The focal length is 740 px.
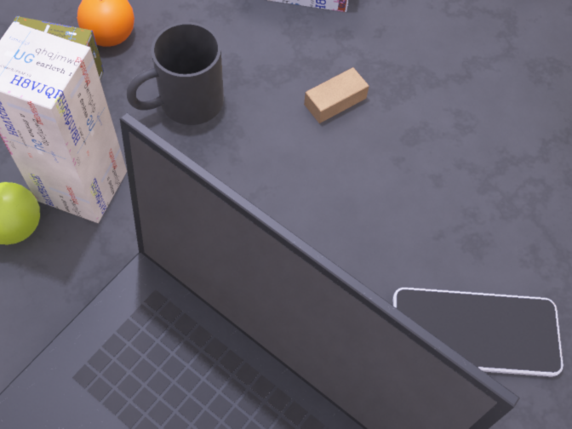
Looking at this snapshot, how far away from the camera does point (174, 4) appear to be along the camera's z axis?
0.90 meters

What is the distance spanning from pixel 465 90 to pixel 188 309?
0.41 meters

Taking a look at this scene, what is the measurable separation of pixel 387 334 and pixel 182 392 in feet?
0.79

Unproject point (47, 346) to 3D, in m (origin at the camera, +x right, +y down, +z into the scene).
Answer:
(-0.223, 0.123, 0.689)

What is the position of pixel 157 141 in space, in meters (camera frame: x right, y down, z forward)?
(-0.095, -0.054, 0.551)

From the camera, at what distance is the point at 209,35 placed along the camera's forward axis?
0.78 meters

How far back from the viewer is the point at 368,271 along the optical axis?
0.75 metres

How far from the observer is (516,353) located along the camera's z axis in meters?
0.71

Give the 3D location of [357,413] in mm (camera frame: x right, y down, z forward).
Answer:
(62, 174, 651)

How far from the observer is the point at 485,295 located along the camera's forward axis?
0.73 metres

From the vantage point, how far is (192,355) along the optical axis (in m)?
0.69

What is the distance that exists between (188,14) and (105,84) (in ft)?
0.45

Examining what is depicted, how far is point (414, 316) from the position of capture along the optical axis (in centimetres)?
72.2

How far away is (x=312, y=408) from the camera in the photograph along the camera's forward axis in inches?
26.52

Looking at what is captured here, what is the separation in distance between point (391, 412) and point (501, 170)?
0.33m

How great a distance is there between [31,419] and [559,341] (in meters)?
0.50

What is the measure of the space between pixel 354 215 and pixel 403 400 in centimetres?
25.2

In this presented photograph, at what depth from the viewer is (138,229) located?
696mm
